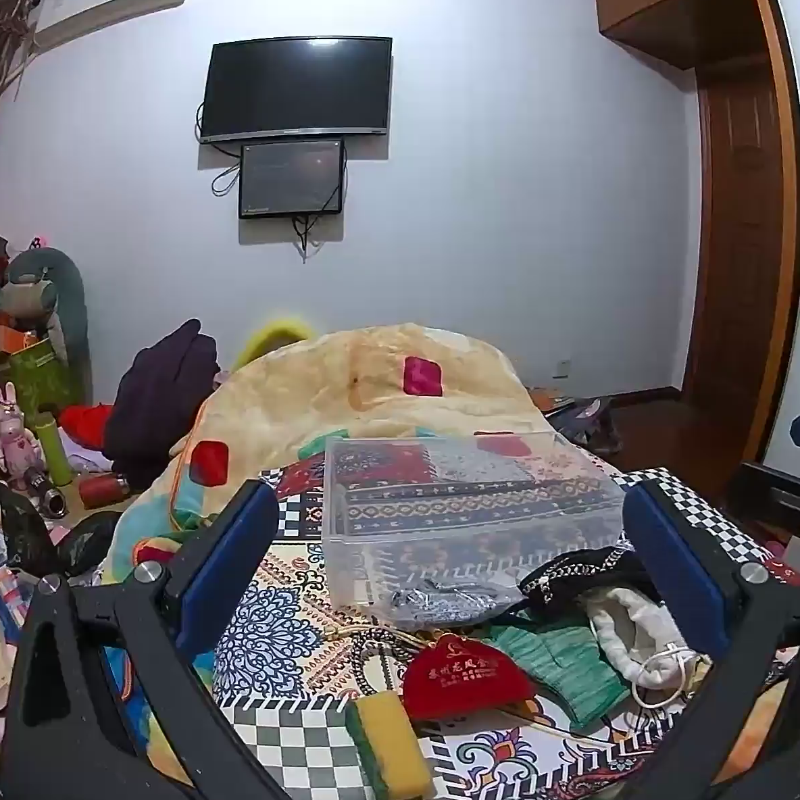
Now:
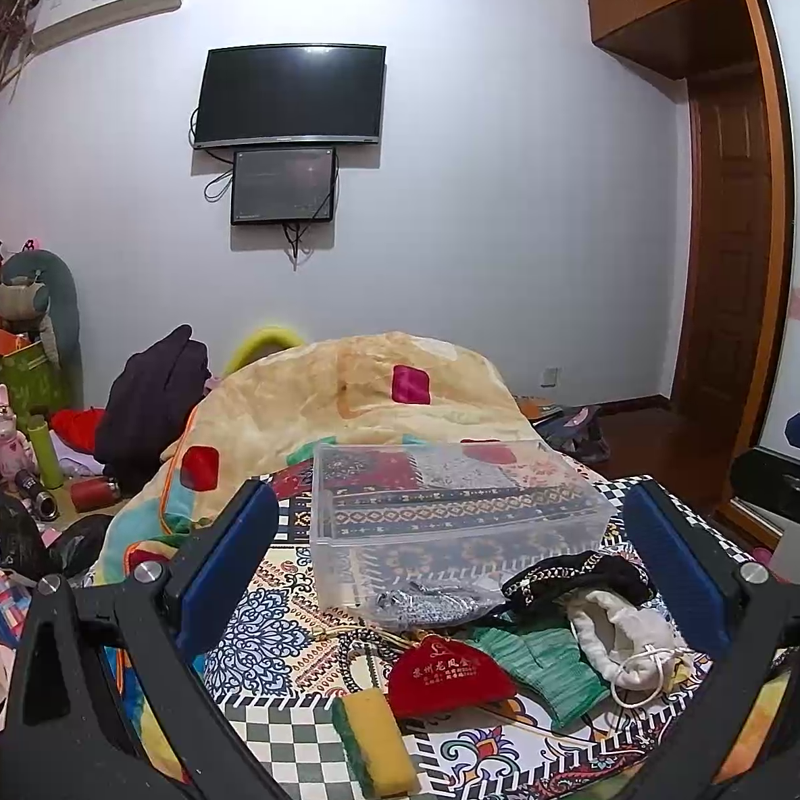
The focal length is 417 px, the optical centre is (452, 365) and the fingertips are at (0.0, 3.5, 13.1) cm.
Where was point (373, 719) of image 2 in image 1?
[387, 721]
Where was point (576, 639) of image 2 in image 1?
[595, 637]
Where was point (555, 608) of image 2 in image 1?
[574, 606]
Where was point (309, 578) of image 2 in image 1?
[321, 576]
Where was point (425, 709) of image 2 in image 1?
[441, 711]
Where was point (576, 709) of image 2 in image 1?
[596, 710]
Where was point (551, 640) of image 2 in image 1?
[569, 639]
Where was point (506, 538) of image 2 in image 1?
[523, 533]
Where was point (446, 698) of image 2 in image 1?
[463, 700]
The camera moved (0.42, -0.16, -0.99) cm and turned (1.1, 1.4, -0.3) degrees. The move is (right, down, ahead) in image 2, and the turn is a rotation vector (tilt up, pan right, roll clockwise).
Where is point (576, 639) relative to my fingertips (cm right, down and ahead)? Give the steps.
In image 1: (595, 637)
Lens distortion: too large to triangulate
Estimated depth: about 23.8 cm
Right of the camera: about 8.8 cm
Down from the camera: about 19.3 cm
Offset = (right, down, depth) - fingertips = (8.8, 19.3, 23.8) - (0.0, 3.5, 13.1) = (8.8, 15.8, 10.7) cm
Between the fingers? no
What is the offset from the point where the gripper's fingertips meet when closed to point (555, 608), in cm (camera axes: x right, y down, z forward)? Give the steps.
In image 1: (574, 606)
Lens distortion: too large to triangulate
Estimated depth: about 25.3 cm
Right of the camera: about 7.3 cm
Down from the camera: about 17.2 cm
Offset = (right, down, depth) - fingertips = (7.3, 17.2, 25.3) - (0.0, 3.5, 13.1) = (7.3, 13.7, 12.2) cm
Between the fingers? no
